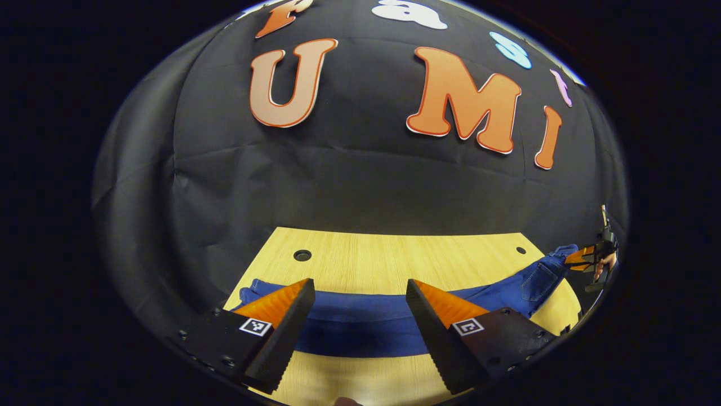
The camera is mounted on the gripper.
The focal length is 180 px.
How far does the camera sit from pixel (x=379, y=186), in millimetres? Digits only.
414

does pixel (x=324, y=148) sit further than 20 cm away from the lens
yes

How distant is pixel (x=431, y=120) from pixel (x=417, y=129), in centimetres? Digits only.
4.0

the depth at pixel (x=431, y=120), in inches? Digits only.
12.2

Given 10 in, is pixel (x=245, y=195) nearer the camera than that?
no

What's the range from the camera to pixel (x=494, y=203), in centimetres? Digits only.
44.4

